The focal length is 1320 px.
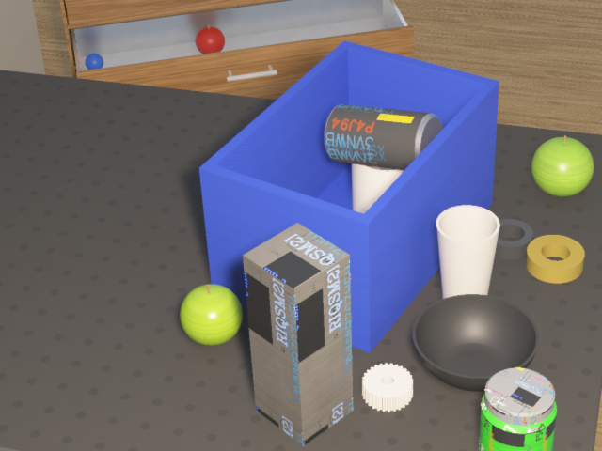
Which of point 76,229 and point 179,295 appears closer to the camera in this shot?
point 179,295

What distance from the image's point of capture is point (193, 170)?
1.66 meters

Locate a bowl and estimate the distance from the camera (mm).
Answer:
[474,339], 1379 mm

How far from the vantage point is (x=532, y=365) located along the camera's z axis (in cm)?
135.6

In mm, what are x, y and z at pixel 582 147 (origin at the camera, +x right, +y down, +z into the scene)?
(332, -93, 1558)

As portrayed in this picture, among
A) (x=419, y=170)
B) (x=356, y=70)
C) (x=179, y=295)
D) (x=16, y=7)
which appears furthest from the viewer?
(x=16, y=7)

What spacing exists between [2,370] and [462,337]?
0.48 meters

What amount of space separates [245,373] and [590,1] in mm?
2840

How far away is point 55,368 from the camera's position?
4.528 feet

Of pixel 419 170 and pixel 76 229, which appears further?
pixel 76 229

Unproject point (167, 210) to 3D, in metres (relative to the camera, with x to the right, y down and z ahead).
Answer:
(-0.161, -0.018, 1.594)

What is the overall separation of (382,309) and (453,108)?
0.917 feet

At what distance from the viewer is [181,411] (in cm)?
132.3

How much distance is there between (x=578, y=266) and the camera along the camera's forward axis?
1.45 metres

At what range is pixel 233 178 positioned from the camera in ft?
4.42

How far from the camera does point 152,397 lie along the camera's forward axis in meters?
1.34

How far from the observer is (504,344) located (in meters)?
1.37

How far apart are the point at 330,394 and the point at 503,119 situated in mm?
2258
